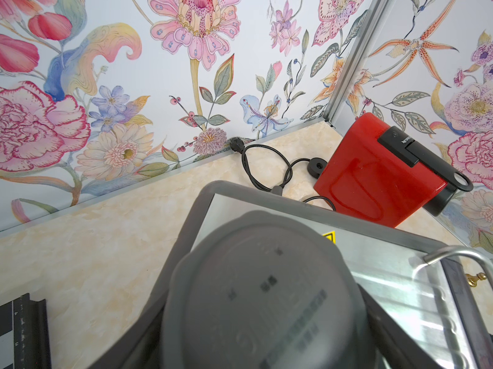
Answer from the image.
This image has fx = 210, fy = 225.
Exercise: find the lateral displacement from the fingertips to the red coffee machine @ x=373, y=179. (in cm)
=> 21 centimeters to the right, roughly.
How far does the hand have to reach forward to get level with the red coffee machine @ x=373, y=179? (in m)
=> Around 0.30 meters to go.
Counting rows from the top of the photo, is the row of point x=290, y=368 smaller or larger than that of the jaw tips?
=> The row number is larger for point x=290, y=368.
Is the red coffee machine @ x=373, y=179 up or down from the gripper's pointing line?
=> Move down.
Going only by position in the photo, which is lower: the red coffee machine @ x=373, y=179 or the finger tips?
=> In the photo, the finger tips appear lower than the red coffee machine @ x=373, y=179.
